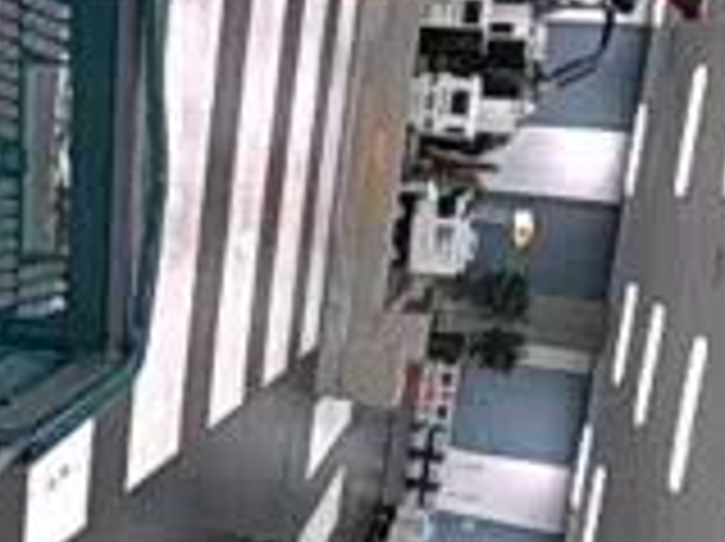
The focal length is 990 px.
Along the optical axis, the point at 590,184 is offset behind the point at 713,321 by 6.11 metres.
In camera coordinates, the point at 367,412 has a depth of 9.88 metres.
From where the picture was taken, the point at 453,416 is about 15.04 metres away.
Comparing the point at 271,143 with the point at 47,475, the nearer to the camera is the point at 47,475.
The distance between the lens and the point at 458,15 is 8.95 metres.
